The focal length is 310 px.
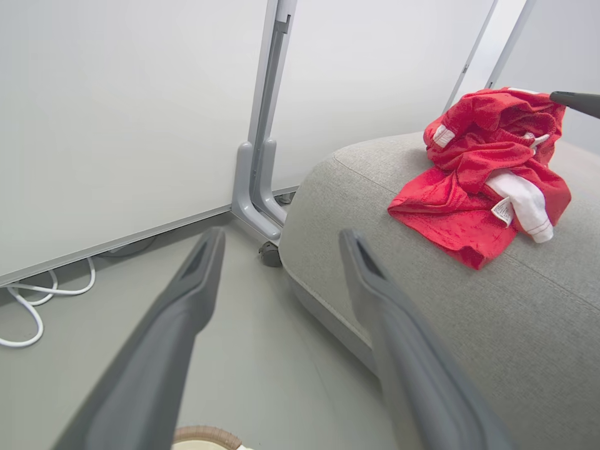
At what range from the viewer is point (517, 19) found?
1.125 metres

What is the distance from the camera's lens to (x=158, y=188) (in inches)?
22.94

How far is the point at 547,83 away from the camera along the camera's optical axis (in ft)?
3.665

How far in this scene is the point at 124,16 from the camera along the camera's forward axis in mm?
393

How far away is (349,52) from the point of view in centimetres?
76.0

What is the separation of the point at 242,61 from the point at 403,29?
0.568 metres

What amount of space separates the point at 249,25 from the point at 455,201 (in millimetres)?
468

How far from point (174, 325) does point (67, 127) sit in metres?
0.489

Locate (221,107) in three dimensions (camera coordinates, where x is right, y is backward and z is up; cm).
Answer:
(-15.3, -58.7, 23.1)

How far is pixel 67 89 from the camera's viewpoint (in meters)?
0.391

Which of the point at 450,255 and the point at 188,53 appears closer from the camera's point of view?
the point at 450,255

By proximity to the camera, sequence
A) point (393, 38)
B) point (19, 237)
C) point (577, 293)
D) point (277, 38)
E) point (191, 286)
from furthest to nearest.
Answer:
point (393, 38) → point (277, 38) → point (19, 237) → point (577, 293) → point (191, 286)

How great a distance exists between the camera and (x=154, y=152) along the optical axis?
1.755 ft

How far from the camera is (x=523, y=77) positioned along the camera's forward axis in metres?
1.172

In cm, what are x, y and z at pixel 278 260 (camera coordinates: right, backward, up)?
(-5.0, -71.7, -8.3)

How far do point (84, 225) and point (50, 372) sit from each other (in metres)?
0.231

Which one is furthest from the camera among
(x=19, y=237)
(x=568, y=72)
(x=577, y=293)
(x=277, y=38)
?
(x=568, y=72)

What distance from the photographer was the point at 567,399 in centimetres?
29.2

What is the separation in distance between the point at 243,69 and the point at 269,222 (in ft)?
1.197

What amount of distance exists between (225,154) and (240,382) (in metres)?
0.448

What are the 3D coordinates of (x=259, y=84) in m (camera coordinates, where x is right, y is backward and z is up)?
(-0.084, -0.628, 0.295)

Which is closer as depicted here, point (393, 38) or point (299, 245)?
point (299, 245)
